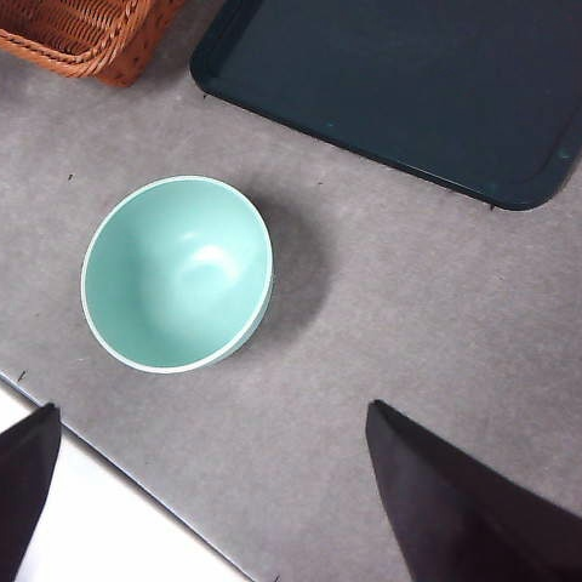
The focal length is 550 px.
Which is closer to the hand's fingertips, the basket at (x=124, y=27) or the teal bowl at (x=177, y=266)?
the teal bowl
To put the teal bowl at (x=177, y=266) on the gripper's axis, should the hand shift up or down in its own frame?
down
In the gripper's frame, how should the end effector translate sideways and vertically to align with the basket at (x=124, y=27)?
left: 0.061 m, up: 0.103 m
